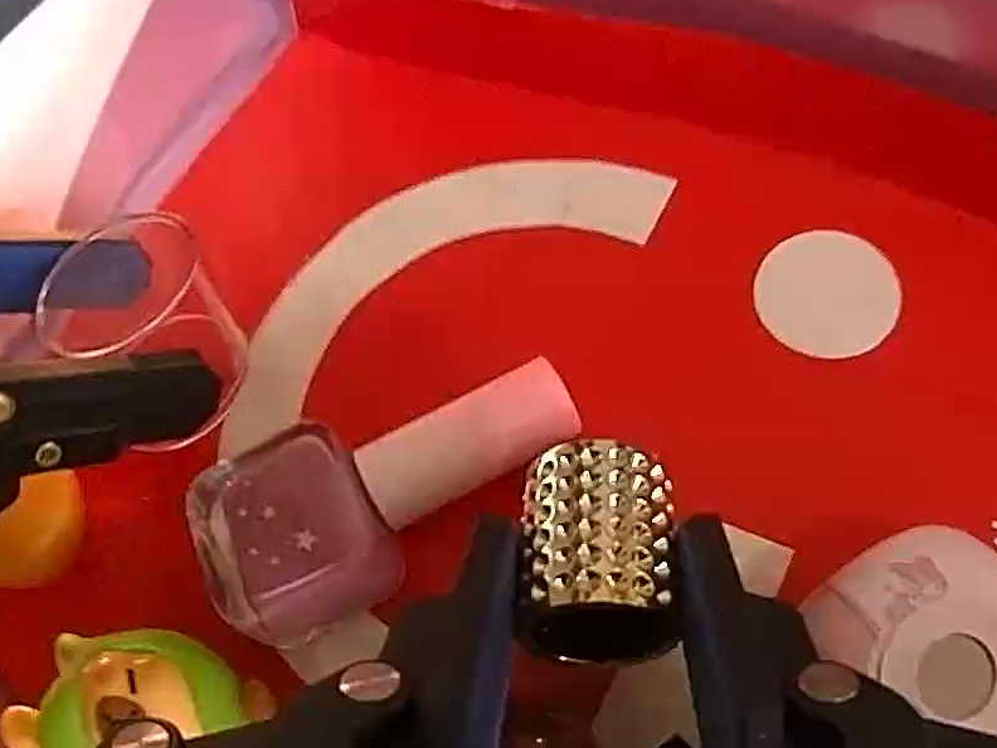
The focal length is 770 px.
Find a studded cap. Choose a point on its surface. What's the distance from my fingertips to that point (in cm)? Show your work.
Where the fingertips would meet: pixel (600, 555), depth ≈ 12.9 cm
Studded cap: pixel (599, 547), depth ≈ 10.3 cm
Forward = object depth - fingertip depth = 10.3 - 12.9 = -2.6 cm
Right of the fingertips ≈ 0.0 cm
Down from the fingertips ≈ -0.9 cm
Total distance = √(forward² + right² + down²) = √((-2.6)² + 0.0² + (-0.9)²) = 2.8 cm
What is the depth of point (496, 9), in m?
0.18
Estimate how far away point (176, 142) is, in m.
0.20
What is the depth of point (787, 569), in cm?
13.7
